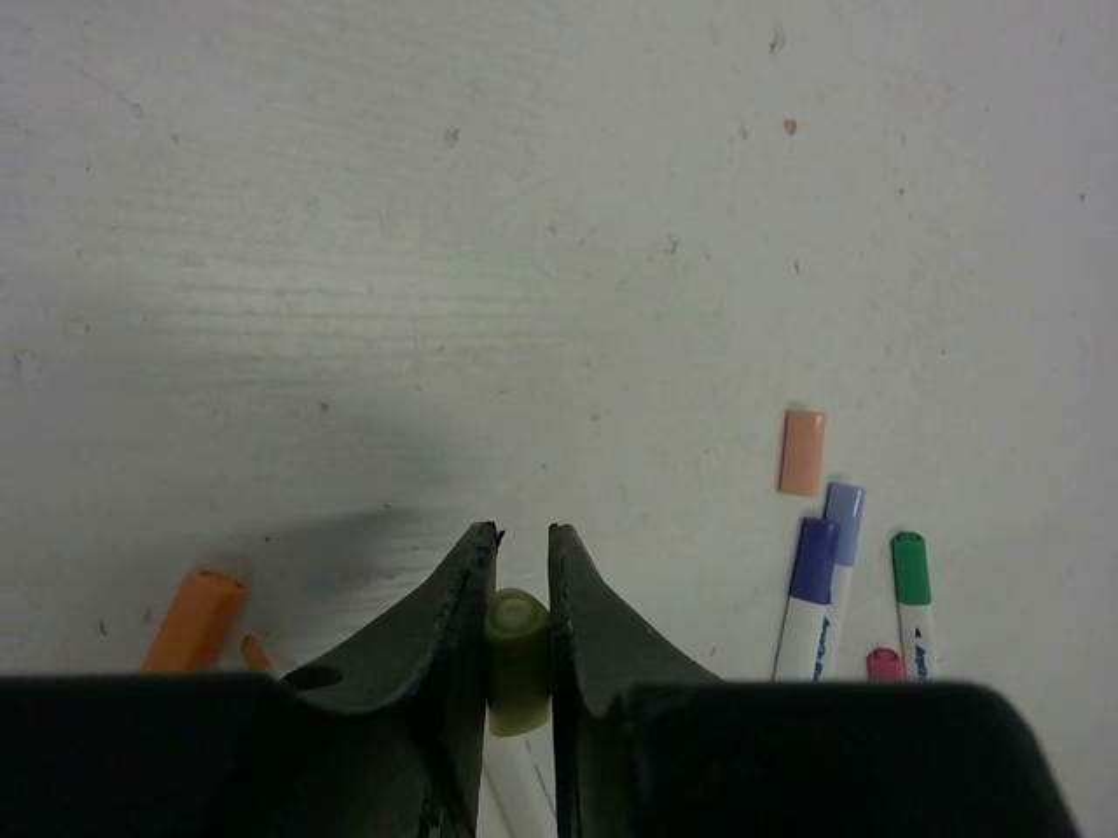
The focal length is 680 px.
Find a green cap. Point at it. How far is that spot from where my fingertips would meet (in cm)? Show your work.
Where the fingertips would meet: at (532, 537), depth ≈ 14.8 cm
Green cap: at (910, 557), depth ≈ 28.8 cm
Forward = object depth − fingertip depth = 28.8 − 14.8 = 14.0 cm
Right of the fingertips ≈ 15.3 cm
Down from the fingertips ≈ 3.2 cm
Total distance = √(forward² + right² + down²) = √(14.0² + 15.3² + 3.2²) = 21.0 cm
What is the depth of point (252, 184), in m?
0.14
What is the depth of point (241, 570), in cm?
14.7
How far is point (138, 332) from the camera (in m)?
0.13
